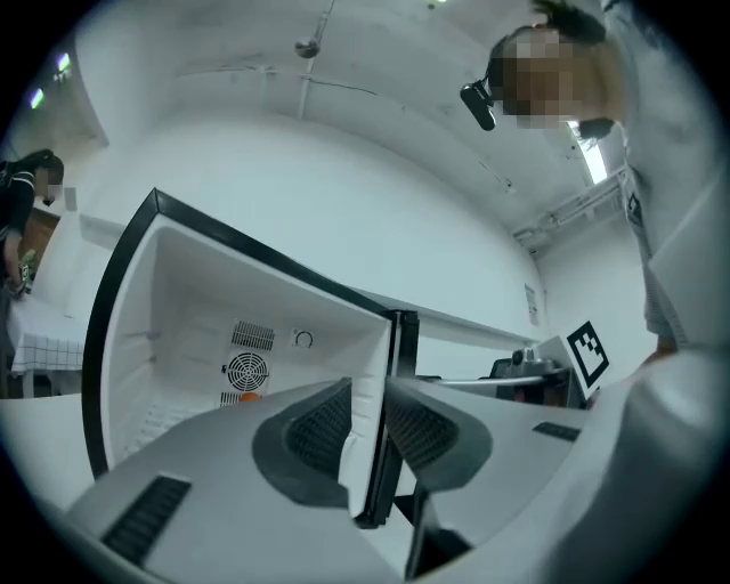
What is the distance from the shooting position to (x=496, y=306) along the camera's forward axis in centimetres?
132.7

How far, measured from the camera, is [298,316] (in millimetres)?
363

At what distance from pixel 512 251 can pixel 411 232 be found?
1.726 meters

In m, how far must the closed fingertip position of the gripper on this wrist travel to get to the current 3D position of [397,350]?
0.223

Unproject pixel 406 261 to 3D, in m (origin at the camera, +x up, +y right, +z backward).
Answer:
(0.172, 0.266, -1.065)

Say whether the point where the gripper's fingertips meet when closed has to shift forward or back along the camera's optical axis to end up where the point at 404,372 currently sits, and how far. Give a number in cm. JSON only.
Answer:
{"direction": "forward", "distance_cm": 19.0}

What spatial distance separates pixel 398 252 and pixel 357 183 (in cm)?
60.5

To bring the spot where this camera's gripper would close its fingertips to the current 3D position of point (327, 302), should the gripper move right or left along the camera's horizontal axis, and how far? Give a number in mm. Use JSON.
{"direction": "left", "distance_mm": 62}

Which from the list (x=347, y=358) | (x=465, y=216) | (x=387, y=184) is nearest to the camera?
(x=347, y=358)

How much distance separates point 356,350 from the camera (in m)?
0.354

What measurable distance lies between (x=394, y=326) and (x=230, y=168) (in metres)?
1.413

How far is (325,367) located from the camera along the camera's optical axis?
395 mm

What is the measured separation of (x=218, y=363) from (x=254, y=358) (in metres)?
0.074

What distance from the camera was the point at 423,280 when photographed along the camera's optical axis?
107.4 centimetres

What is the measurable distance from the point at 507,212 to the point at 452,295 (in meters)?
1.679

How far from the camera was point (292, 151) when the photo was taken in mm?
1039

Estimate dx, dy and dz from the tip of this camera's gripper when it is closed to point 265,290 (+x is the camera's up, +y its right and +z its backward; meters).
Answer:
(0.051, -0.145, -0.109)

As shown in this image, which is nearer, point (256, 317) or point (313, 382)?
point (256, 317)

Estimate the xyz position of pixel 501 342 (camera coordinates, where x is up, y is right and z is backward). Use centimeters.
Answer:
(-50.6, 127.7, -132.1)

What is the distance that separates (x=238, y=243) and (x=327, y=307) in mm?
155

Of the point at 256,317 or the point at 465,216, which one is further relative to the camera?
the point at 465,216

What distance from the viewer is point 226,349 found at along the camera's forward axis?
27.0 centimetres

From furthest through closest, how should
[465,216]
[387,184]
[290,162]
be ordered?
[465,216], [387,184], [290,162]

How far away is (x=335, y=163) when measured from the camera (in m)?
1.128

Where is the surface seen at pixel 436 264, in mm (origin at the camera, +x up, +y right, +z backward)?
(175, 507, -1157)

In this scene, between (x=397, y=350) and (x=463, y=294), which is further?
(x=463, y=294)

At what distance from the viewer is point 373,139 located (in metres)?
1.378
